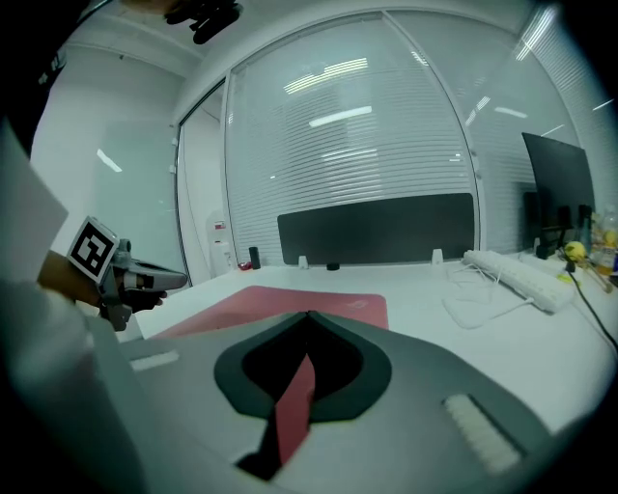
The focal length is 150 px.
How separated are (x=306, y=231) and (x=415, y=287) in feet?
1.446

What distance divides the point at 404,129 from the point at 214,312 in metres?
0.892

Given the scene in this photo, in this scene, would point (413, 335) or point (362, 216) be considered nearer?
point (413, 335)

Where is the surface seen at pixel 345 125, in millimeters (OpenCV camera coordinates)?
(158, -487, 519)

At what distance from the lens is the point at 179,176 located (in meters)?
1.260

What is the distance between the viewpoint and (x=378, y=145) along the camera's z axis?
0.487m

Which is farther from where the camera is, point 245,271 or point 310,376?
point 245,271

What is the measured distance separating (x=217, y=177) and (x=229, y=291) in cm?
220.1

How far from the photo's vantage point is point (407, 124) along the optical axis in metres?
0.422

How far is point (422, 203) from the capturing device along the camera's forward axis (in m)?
0.427

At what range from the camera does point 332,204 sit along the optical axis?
1.960ft

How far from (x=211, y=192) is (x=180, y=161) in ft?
2.094

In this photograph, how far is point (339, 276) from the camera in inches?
19.73

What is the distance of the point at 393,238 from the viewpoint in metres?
0.487

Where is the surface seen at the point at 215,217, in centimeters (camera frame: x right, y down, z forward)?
(-127.8, -31.8, 182.8)

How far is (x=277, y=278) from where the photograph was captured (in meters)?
0.568

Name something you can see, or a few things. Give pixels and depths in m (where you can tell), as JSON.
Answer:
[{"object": "red strip", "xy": [293, 410]}, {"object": "mat", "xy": [289, 299], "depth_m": 0.373}]

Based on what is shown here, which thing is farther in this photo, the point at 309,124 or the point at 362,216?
the point at 309,124
